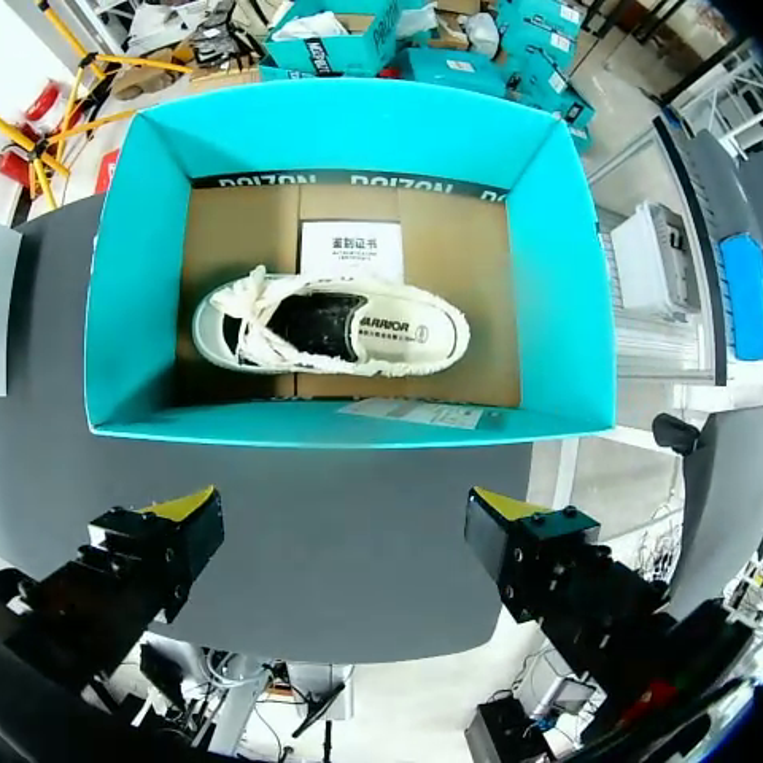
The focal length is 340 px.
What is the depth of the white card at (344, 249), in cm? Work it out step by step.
True size: about 11.2 cm
Opposite edges: (300, 246), (402, 253)
Apparent size = sqrt((402 - 300)^2 + (253 - 246)^2) = 102 px
Distance = focal length * true size / apparent size = 340 * 11.2 / 102 = 37.3 cm
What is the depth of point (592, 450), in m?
1.09
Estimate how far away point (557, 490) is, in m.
1.11
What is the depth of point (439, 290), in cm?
34.6
